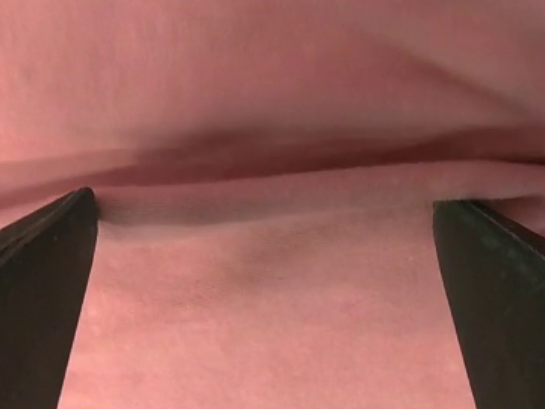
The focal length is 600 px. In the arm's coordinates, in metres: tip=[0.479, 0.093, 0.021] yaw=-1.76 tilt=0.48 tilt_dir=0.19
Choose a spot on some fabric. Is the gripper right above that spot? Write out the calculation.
Fabric: pixel (279, 3)
Where the gripper would land: (263, 205)
Error right in the image: about 0.003 m
Error up in the image: about 0.050 m
Image right, in the arm's axes = (cos(yaw), sin(yaw)) = (cos(-1.76), sin(-1.76)) = (-0.188, -0.982)
Image up, in the arm's axes = (-sin(yaw), cos(yaw)) = (0.982, -0.188)
Move = error right * image right + error up * image up = 0.003 * (-0.188, -0.982) + 0.050 * (0.982, -0.188) = (0.049, -0.012) m
Target = tip + move = (0.479, 0.093) + (0.049, -0.012) = (0.528, 0.081) m
Length of the move = sqrt(0.049^2 + (-0.012)^2) = 0.050 m
Lined up (within 0.02 m)? 0.050 >= 0.02, so no
